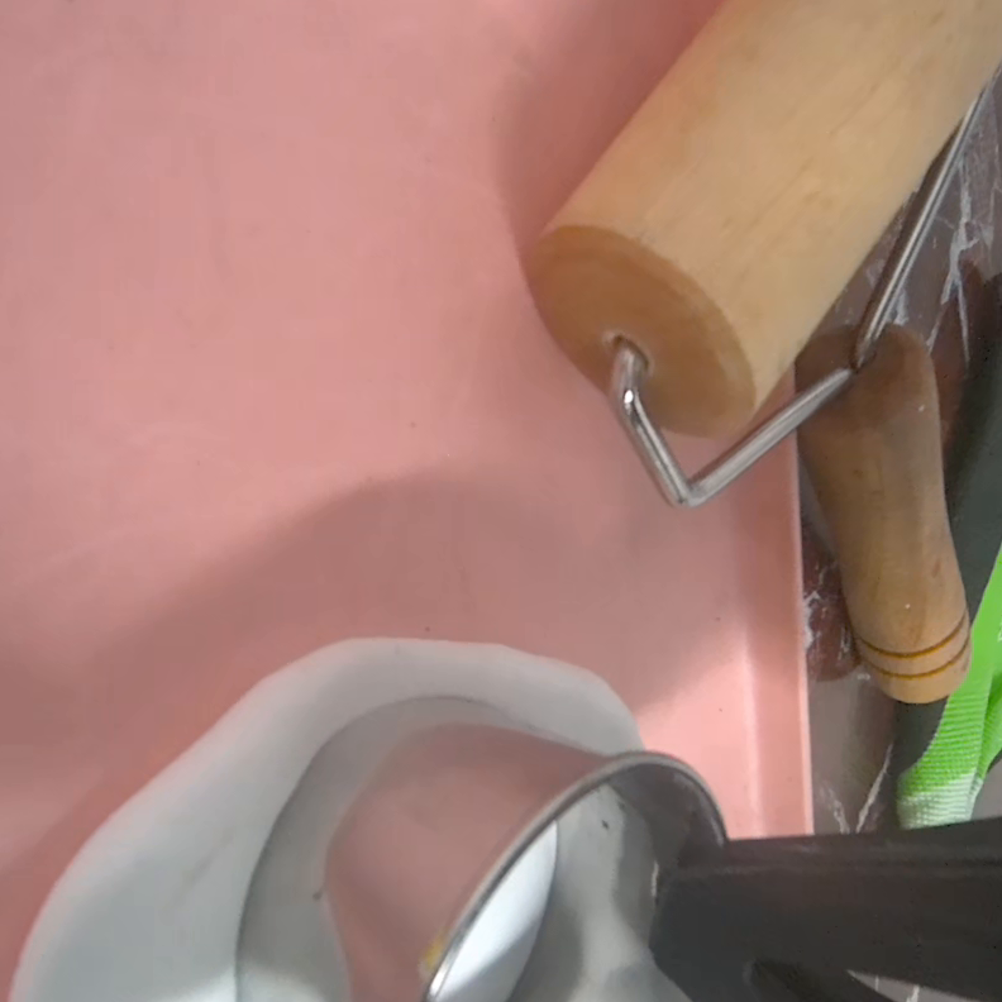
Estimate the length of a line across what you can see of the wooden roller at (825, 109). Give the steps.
Real span: about 3.7 cm
Endpoints: (706, 26), (921, 175)
Span in pixels = sqrt((921 - 706)^2 + (175 - 26)^2) = 262 px
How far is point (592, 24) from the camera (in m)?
0.14
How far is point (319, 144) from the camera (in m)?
0.11
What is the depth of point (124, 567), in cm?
9.8
